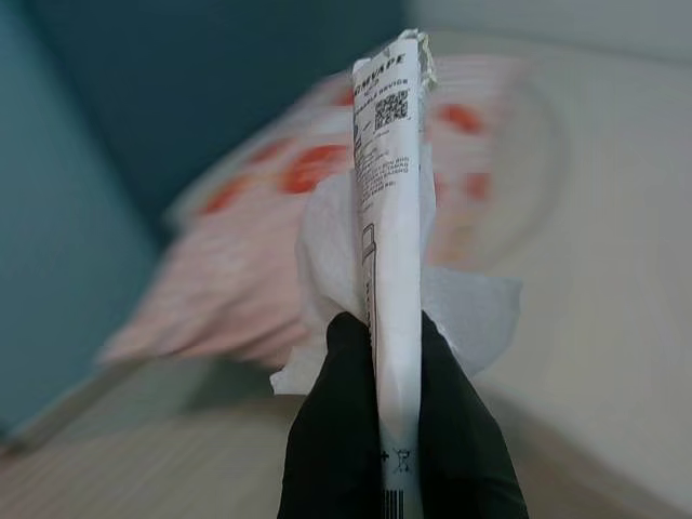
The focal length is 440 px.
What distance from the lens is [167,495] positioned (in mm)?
823

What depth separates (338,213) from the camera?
11.2 centimetres

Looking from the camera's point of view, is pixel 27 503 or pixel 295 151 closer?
pixel 295 151

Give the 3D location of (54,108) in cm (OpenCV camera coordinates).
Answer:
(-50.5, -25.9, 74.3)

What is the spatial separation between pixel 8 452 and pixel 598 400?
108.6cm

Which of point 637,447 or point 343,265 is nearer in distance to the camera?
point 343,265

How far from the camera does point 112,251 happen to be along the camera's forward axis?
0.894m

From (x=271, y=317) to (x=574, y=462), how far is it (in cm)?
31.8

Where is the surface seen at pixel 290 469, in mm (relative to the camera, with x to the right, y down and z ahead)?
(-9, 29, 61)

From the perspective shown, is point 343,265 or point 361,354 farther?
point 343,265

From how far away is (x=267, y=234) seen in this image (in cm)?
46.7

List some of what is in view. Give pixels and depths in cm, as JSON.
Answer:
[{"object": "flat white wrapper", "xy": [393, 216], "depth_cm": 8.7}]

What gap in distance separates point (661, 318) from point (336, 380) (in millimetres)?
529

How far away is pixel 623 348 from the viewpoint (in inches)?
18.01

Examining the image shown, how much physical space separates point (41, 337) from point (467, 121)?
869 millimetres

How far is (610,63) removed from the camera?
2.882ft

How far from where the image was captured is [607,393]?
429 mm

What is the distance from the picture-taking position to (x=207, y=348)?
1.570ft
